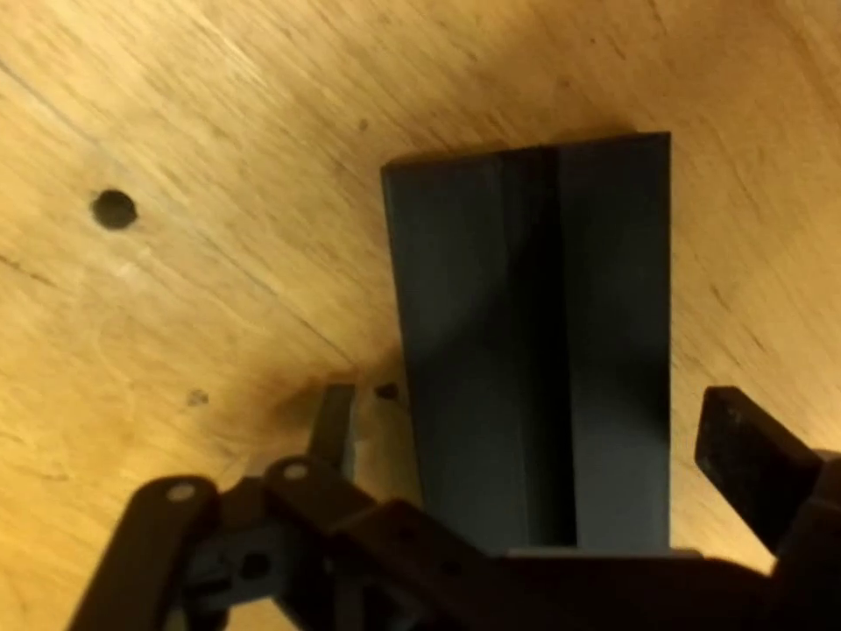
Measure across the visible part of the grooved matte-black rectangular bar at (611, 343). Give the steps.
Physical size ≈ 2.4 cm
Opposite edges: (569, 344), (670, 343)
Size in the image = √((670 − 569)² + (344 − 343)²) = 101 px
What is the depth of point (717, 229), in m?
0.161
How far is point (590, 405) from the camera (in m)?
0.152
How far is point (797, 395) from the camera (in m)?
0.178
